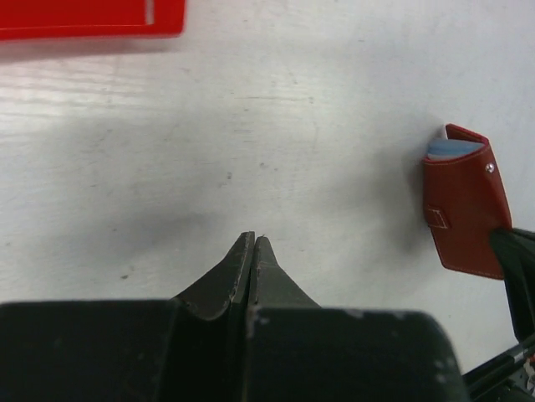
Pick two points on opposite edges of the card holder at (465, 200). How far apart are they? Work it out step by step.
Real span ≈ 12.1 cm
Edge pixels: (466, 129), (468, 272)
Apparent span = √((468 − 466)² + (272 − 129)²) = 143 px
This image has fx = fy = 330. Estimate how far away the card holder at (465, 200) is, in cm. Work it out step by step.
Distance from the camera = focal length × real span ÷ apparent span = 330 × 12.1 ÷ 143 = 27.9 cm
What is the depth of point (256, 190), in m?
0.217
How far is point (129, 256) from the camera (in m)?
0.187
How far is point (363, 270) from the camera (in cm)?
28.0
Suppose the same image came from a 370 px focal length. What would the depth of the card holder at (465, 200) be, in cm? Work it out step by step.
Distance from the camera = focal length × real span ÷ apparent span = 370 × 12.1 ÷ 143 = 31.3 cm
